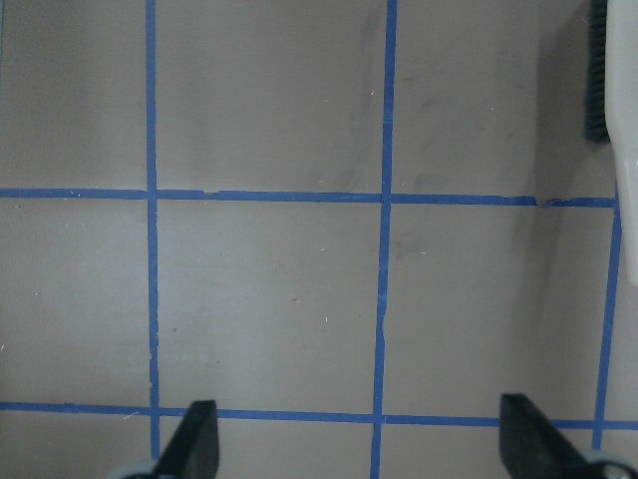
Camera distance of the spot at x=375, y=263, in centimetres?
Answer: Close to 48.5 cm.
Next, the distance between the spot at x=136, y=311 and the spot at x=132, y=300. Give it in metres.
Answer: 0.013 m or so.
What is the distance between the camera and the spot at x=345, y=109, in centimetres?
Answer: Around 47.0 cm.
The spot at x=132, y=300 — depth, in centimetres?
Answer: 49.7 cm or so.
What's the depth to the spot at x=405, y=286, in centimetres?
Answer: 48.7 cm.
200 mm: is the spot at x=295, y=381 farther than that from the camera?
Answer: yes
